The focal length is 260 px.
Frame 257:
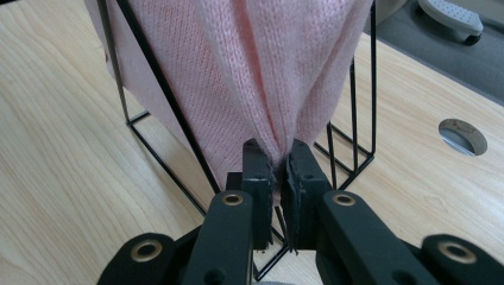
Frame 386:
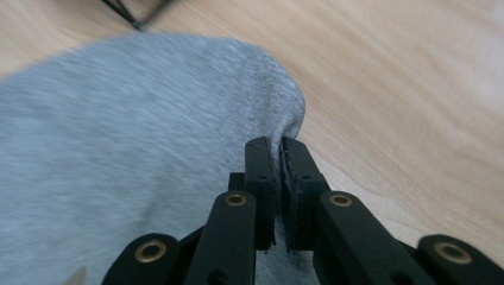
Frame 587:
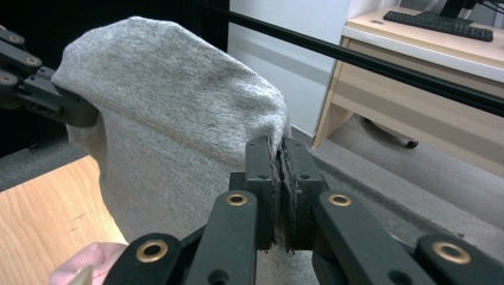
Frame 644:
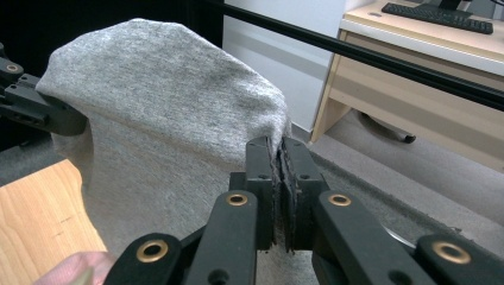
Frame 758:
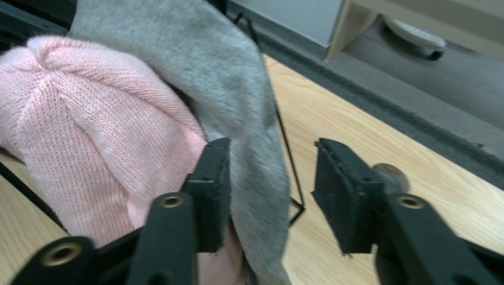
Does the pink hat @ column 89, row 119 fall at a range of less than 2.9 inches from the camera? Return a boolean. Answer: false
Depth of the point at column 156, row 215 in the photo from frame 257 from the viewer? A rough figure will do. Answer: approx. 8 inches
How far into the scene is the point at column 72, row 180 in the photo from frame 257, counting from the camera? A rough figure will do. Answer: approx. 9 inches
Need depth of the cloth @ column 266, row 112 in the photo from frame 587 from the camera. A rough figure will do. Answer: approx. 5 inches
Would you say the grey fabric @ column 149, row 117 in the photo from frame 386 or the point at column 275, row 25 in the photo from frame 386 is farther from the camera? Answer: the point at column 275, row 25 in the photo from frame 386
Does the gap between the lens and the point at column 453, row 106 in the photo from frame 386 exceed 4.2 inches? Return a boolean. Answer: true
